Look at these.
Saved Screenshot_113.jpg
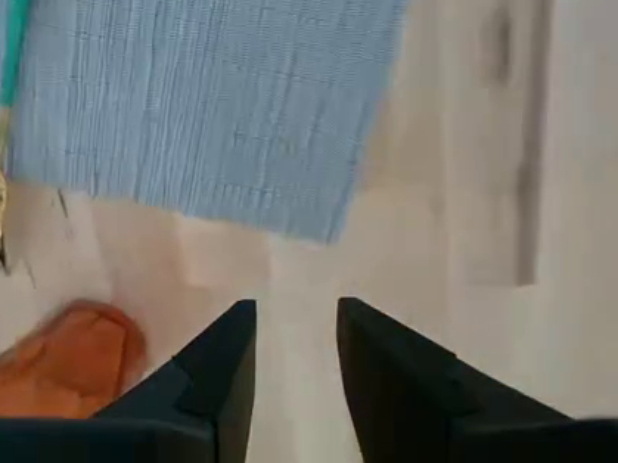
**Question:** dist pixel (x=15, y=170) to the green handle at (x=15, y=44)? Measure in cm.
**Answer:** 5.9 cm

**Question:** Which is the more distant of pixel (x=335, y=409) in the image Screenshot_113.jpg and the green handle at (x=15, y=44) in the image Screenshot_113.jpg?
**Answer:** pixel (x=335, y=409) in the image Screenshot_113.jpg

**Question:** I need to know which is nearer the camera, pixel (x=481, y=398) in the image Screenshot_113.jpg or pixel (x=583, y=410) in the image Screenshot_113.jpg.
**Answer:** pixel (x=481, y=398) in the image Screenshot_113.jpg

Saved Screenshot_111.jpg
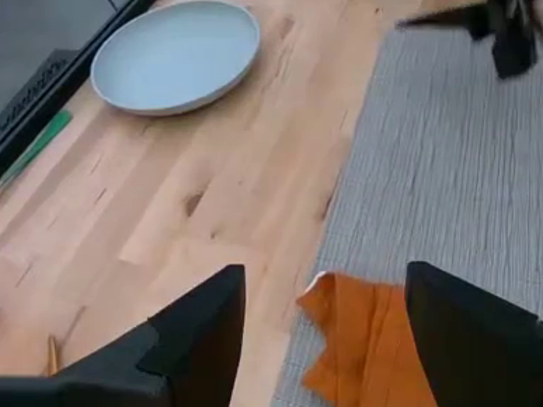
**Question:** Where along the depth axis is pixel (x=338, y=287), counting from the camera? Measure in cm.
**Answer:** 31.5 cm

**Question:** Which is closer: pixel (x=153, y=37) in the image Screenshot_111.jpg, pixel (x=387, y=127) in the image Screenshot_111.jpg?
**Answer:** pixel (x=387, y=127) in the image Screenshot_111.jpg

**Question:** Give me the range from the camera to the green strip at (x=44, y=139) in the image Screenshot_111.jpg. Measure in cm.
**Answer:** 50.8 cm

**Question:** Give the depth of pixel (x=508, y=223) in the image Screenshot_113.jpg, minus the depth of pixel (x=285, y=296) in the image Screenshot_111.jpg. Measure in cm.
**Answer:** -10.7 cm

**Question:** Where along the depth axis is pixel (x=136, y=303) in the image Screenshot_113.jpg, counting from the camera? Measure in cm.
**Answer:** 24.9 cm

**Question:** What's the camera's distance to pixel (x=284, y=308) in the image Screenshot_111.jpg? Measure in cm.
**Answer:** 34.3 cm

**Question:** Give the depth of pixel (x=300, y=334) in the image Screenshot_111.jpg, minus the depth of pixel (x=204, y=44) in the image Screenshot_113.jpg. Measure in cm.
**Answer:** 11.9 cm

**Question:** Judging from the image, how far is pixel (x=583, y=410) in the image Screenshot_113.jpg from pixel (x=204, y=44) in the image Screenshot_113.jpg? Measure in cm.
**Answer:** 27.7 cm

